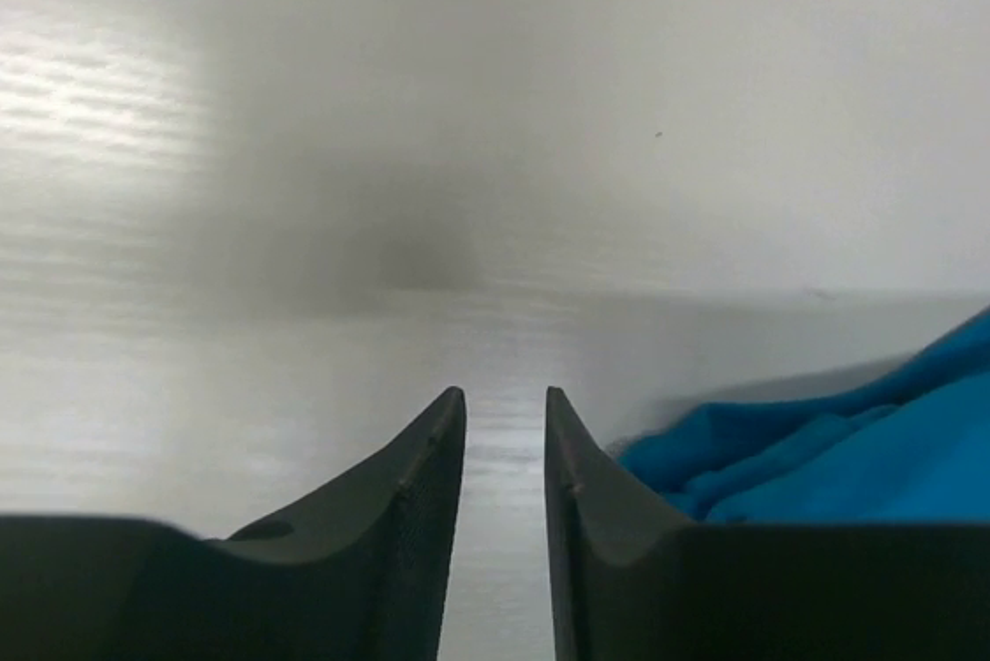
fingertips to the blue fabric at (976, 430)	0.158m
